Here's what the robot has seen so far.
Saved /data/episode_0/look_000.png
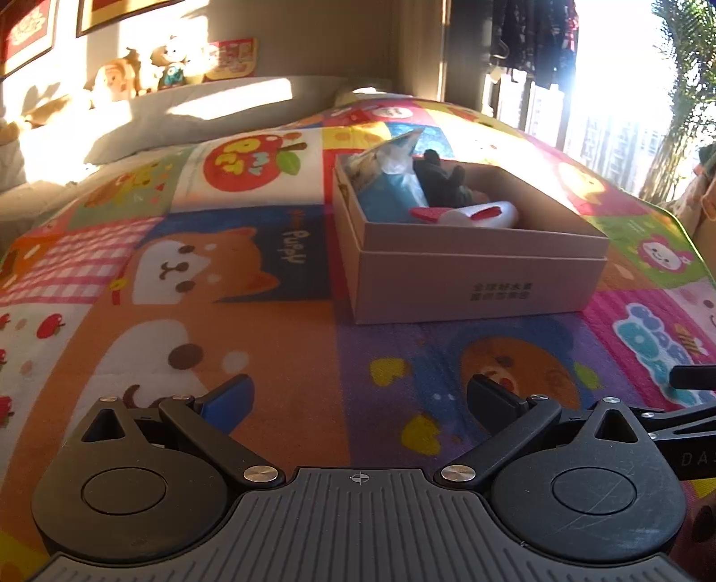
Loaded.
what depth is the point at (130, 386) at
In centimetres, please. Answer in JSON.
{"estimate_cm": 15.3}
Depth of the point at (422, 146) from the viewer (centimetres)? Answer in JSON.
{"estimate_cm": 44.7}
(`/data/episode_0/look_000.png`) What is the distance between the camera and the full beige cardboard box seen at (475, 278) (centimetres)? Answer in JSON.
{"estimate_cm": 19.8}
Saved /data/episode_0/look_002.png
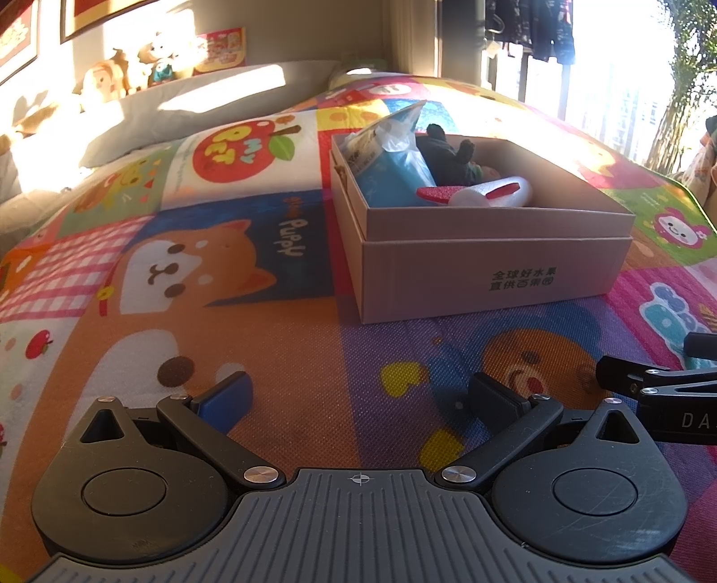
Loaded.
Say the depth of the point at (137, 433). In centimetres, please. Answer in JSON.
{"estimate_cm": 6.7}
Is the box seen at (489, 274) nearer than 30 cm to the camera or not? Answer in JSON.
{"estimate": true}
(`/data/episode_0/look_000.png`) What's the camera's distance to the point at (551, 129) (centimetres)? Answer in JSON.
{"estimate_cm": 252.3}
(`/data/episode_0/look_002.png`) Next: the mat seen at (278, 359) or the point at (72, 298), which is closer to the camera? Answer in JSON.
{"estimate": "mat seen at (278, 359)"}
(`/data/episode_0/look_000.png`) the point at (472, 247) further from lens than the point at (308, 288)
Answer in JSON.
{"estimate": false}
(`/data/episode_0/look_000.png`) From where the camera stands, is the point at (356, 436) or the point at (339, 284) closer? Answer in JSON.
{"estimate": "point at (356, 436)"}
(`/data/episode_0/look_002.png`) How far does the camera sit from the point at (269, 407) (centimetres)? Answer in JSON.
{"estimate_cm": 14.3}
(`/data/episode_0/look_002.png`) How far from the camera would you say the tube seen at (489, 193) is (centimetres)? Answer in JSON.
{"estimate_cm": 18.3}
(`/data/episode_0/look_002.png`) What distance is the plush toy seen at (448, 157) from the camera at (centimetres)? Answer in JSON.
{"estimate_cm": 24.7}
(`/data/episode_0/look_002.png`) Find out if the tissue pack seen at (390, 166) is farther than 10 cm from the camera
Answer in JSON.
{"estimate": true}
